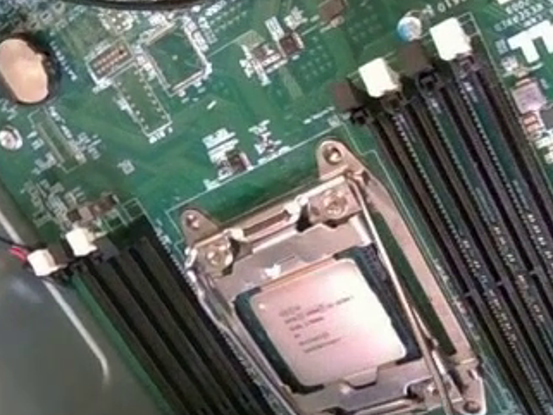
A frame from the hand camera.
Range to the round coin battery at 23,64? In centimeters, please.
Its depth is about 22.8 cm.
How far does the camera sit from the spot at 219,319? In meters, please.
Approximately 0.242 m.
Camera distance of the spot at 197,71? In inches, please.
Depth: 8.3 in.
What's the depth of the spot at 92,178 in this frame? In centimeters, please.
Roughly 24.2 cm.
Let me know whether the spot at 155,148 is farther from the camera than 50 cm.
no
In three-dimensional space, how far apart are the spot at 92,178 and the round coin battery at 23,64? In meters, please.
The distance is about 0.041 m.
